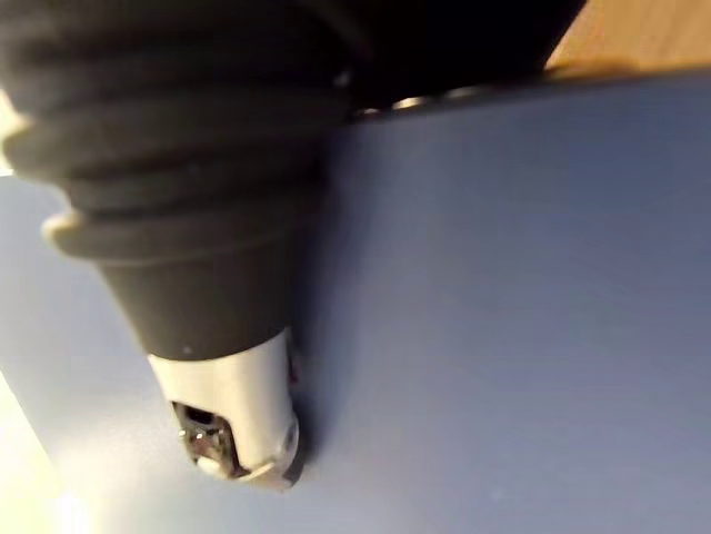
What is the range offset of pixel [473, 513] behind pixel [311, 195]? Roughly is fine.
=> Approx. 8 cm.
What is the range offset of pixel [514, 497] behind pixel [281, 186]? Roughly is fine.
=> Approx. 7 cm.
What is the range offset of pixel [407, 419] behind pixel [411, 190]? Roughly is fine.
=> Approx. 4 cm.
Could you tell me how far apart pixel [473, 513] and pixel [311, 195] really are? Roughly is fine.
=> Approx. 16 cm.
